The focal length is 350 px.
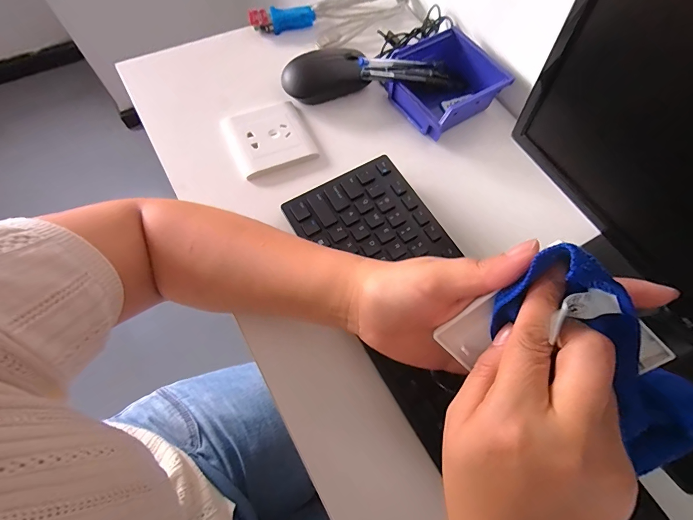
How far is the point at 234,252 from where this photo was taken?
26.4cm

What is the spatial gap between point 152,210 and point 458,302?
24.4cm

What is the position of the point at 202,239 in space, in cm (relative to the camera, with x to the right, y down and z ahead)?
(-10.8, -1.6, 27.0)

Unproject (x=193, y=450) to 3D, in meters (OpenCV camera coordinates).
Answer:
(-0.178, 0.222, 0.411)

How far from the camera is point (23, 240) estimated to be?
0.21 m

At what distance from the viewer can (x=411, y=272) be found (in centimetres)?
20.7

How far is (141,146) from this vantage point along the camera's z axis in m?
1.40

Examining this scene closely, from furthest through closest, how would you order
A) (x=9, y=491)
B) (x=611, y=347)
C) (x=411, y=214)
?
(x=411, y=214) → (x=9, y=491) → (x=611, y=347)

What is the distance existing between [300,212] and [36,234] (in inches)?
7.79

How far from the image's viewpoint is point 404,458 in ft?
0.97

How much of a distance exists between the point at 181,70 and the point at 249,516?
20.72 inches

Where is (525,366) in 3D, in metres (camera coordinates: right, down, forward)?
(0.083, 0.050, 0.162)

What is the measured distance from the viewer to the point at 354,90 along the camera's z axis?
1.439 feet

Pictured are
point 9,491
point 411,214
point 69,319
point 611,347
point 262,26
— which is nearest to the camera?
point 611,347

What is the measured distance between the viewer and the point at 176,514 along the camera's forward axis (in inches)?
10.95

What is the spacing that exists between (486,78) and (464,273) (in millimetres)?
320

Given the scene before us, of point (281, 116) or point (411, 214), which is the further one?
point (281, 116)

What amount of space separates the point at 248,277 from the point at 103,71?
4.080 ft

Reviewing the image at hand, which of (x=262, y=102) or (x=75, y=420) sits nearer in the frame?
(x=75, y=420)

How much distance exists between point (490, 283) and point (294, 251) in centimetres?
14.0

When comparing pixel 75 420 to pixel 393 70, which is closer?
pixel 75 420

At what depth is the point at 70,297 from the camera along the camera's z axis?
8.51 inches

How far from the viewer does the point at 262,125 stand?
403 millimetres
